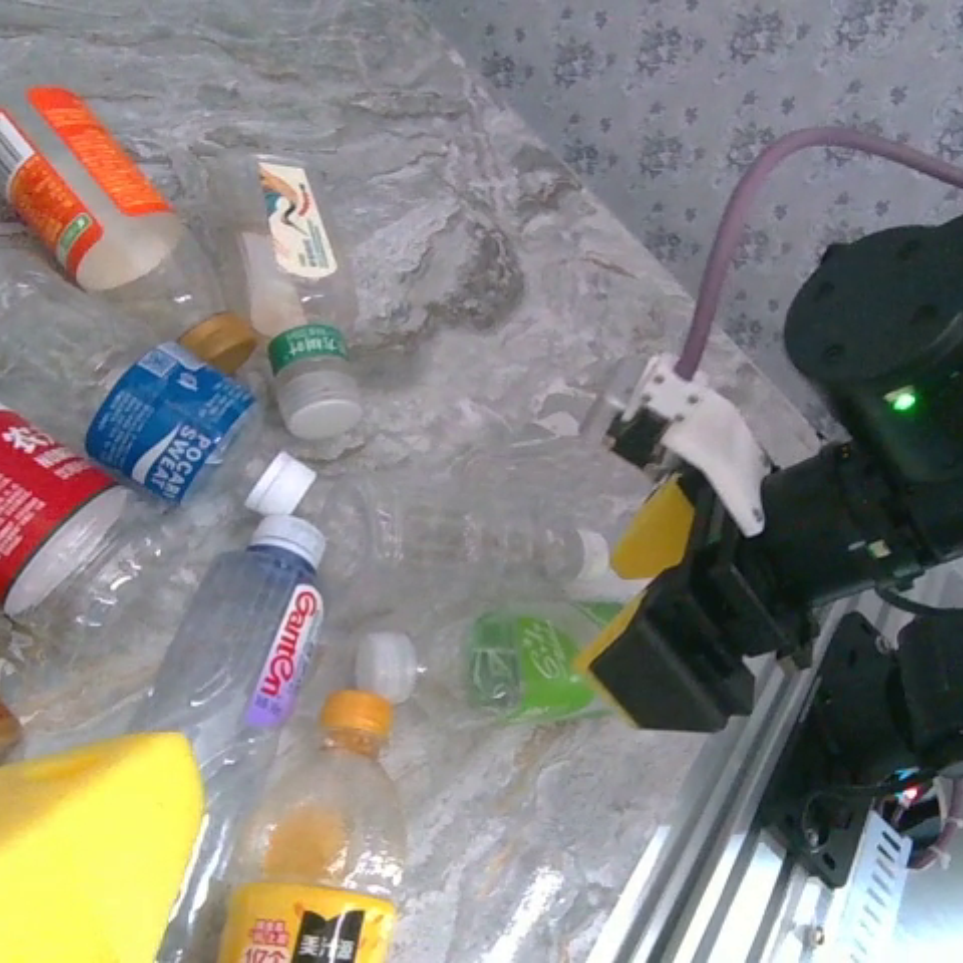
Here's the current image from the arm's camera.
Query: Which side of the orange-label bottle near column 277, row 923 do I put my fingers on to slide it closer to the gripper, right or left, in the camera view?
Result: left
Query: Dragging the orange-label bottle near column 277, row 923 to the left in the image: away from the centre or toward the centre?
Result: away from the centre
